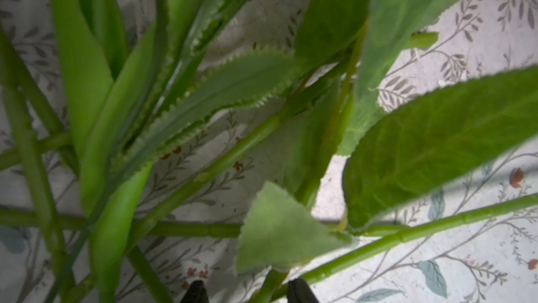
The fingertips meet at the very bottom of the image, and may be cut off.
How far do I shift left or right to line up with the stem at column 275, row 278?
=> 0.013 m right, more or less.
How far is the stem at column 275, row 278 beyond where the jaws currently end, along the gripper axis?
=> 0.010 m.
